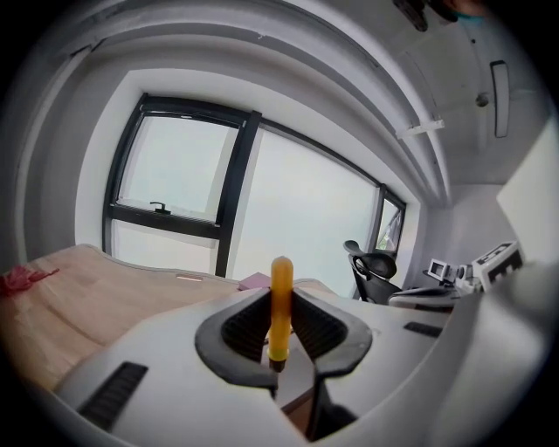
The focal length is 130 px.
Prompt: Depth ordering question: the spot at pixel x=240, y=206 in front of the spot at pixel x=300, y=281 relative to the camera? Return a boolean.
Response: false

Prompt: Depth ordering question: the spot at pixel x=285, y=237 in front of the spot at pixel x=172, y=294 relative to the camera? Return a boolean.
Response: false

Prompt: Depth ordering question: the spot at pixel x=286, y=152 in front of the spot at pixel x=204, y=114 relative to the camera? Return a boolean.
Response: false

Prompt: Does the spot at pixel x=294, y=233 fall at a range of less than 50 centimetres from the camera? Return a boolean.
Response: false

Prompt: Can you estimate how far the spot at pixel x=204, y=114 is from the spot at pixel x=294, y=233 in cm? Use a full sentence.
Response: The real-world distance between the spot at pixel x=294, y=233 and the spot at pixel x=204, y=114 is approximately 115.5 centimetres.

